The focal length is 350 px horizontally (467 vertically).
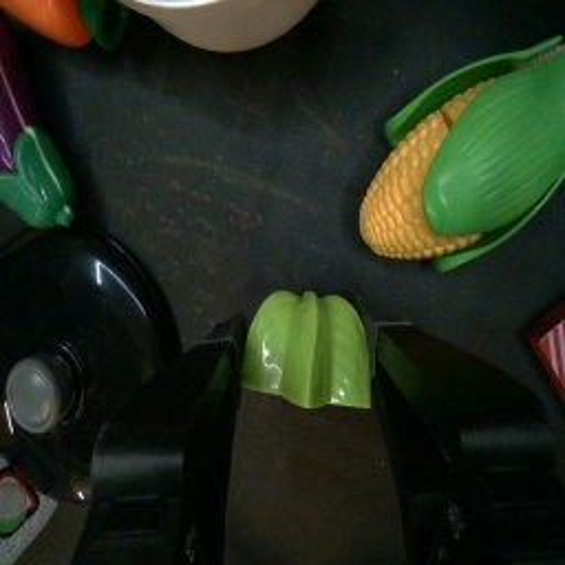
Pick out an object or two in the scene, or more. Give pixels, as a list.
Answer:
- eggplant [25,157]
- corn cob [464,157]
- white bowl [224,20]
- black lid [58,356]

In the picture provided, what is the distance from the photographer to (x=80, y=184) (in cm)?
18.3
